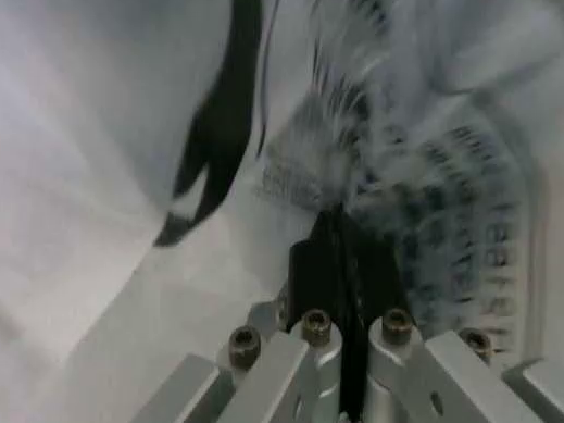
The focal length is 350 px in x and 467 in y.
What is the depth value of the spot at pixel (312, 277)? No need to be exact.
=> 11 centimetres.
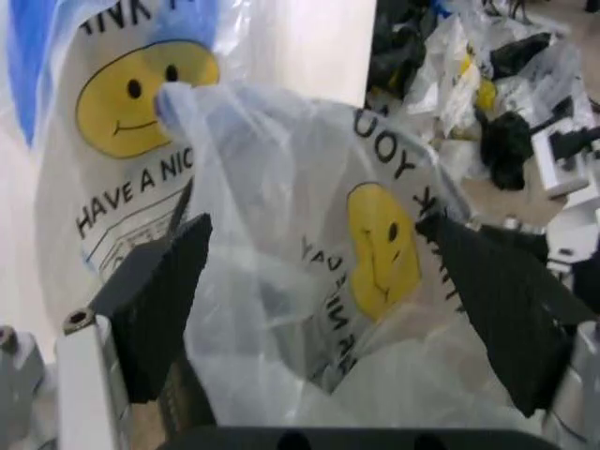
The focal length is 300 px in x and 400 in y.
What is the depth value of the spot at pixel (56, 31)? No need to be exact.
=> 18 centimetres.
